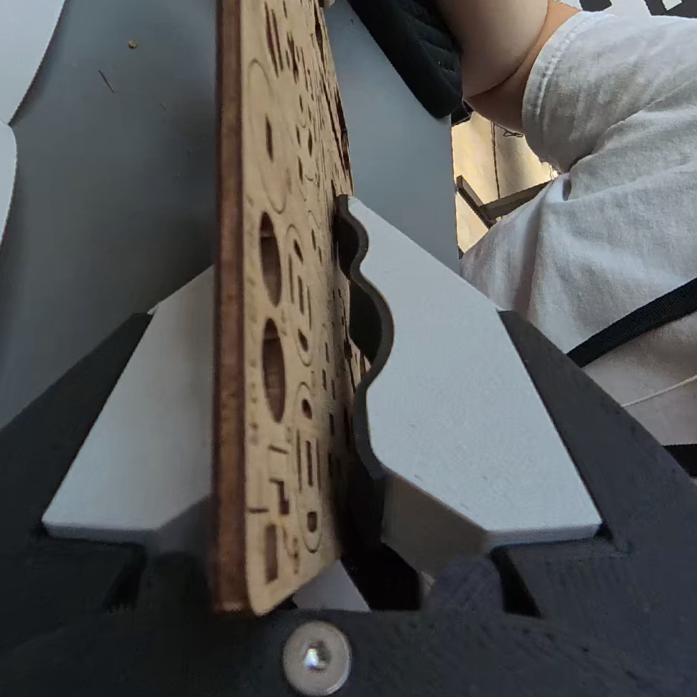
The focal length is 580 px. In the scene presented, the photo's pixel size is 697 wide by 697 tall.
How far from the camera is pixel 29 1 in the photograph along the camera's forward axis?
125 mm

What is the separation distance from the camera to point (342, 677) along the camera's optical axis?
55 mm

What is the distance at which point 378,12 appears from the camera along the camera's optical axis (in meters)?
0.301

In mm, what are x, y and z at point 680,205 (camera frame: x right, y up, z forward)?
(186, 84, 318)

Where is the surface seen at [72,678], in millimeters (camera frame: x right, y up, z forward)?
(-23, -27, 54)

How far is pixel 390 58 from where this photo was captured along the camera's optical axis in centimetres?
32.9

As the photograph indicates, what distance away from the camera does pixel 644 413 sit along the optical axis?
30.2 cm

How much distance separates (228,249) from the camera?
60mm

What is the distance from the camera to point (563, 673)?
0.055 metres

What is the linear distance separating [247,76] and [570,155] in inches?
16.07

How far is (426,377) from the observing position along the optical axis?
0.280 feet

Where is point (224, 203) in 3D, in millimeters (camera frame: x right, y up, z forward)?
(-13, 16, 60)

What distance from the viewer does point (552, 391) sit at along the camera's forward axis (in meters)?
0.083

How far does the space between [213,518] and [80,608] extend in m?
0.019
